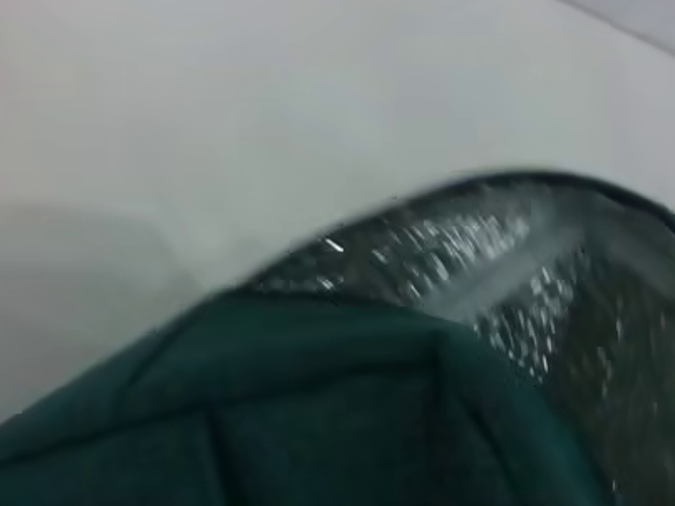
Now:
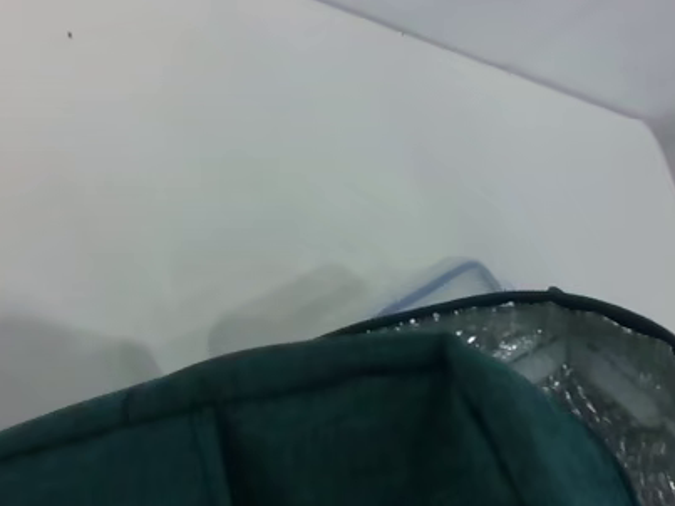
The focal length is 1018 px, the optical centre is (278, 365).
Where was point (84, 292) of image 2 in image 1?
[248, 199]
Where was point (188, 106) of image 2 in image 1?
[346, 37]
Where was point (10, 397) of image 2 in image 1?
[182, 285]
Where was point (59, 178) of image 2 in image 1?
[230, 91]
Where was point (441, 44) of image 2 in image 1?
[584, 1]
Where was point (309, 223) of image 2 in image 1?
[450, 160]
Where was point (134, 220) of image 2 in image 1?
[294, 138]
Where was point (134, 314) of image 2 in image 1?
[290, 225]
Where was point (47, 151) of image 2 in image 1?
[221, 66]
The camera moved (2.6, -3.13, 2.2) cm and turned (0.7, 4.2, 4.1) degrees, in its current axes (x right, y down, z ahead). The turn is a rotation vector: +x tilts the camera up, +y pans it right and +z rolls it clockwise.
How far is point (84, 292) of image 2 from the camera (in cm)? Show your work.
In image 1: (248, 199)
Lens distortion: small
Without the rotation = (248, 199) rotated by (-0.7, -4.2, -4.1) degrees = (162, 216)
Shift in x = 162 − 84 = 78 px
Pixels from centre = 162 − 278 = -116 px
Depth = (focal length × move right − pixels from centre × move ahead) / shift = (1018 × 2.6 − (-116) × 2.2) / 78 = (2646.8 − (-255.2)) / 78 = 2902 / 78 = 37.2 cm
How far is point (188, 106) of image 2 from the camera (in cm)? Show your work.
In image 1: (346, 37)
Lens distortion: small
Without the rotation = (346, 37) rotated by (-0.7, -4.2, -4.1) degrees = (248, 50)
Shift in x = 248 − 188 = 60 px
Pixels from centre = 248 − 278 = -30 px
Depth = (focal length × move right − pixels from centre × move ahead) / shift = (1018 × 2.6 − (-30) × 2.2) / 60 = (2646.8 − (-66)) / 60 = 2712.8 / 60 = 45.2 cm
